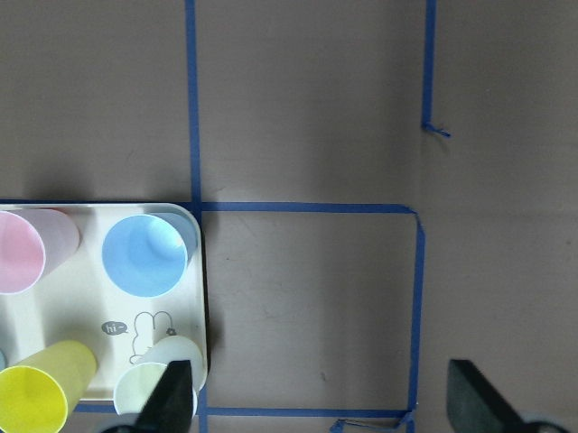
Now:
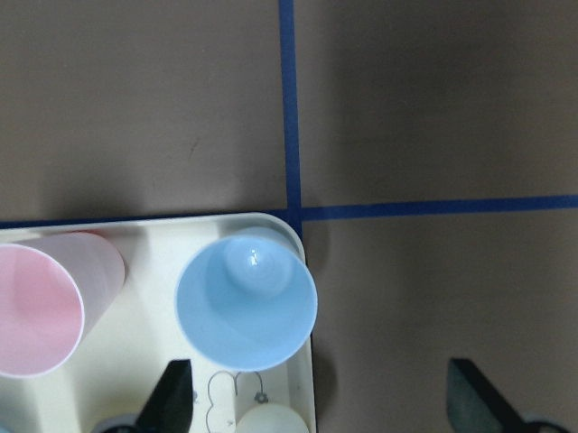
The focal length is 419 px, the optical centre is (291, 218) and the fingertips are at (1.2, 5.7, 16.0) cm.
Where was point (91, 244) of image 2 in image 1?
[56, 218]
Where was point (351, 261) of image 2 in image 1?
[235, 241]
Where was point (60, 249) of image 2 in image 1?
[32, 217]
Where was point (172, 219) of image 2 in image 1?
[112, 204]
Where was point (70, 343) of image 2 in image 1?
[34, 278]
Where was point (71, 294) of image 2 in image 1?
[42, 251]
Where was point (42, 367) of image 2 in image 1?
[15, 290]
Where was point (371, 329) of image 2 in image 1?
[249, 290]
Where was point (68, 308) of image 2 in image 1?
[36, 258]
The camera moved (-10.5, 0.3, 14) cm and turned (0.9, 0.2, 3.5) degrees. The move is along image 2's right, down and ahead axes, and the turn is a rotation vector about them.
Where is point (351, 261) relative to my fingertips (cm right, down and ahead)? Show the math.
Same point in image 1: (235, 241)
Lens distortion: small
Without the rotation = (235, 241) rotated by (-0.9, -0.2, -3.5) degrees = (235, 251)
Shift in x = 235 - 351 = -116 px
Pixels from centre = 235 - 291 = -56 px
Depth = (focal length × move right - pixels from centre × move ahead) / shift = (419 × (-10.5) - (-56) × 14) / (-116) = (-4399.5 - (-784)) / (-116) = -3615.5 / (-116) = 31.2 cm
Right of the camera = (x - centre x) × depth / focal length = (351 - 291) × 31.2 / 419 = 4.5 cm
Down from the camera = (y - centre y) × depth / focal length = (261 - 218) × 31.2 / 419 = 3.2 cm
Offset = (right, down, depth) - fingertips = (4.5, 3.2, 31.2) - (1.2, 5.7, 16.0) = (3.3, -2.5, 15.2) cm
Would closing now pinch that exact spot? no
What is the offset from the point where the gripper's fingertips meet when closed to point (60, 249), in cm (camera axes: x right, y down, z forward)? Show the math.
Same point in image 1: (32, 217)
Lens distortion: small, but the shift is too small to rely on once the turn is undone
Estimated depth ≈ 23.9 cm
Right of the camera = (x - centre x) × depth / focal length = (60 - 291) × 23.9 / 419 = -13.2 cm
Down from the camera = (y - centre y) × depth / focal length = (249 - 218) × 23.9 / 419 = 1.8 cm
Offset = (right, down, depth) - fingertips = (-13.2, 1.8, 23.9) - (1.2, 5.7, 16.0) = (-14.4, -3.9, 7.9) cm
Would closing now pinch that exact spot? no
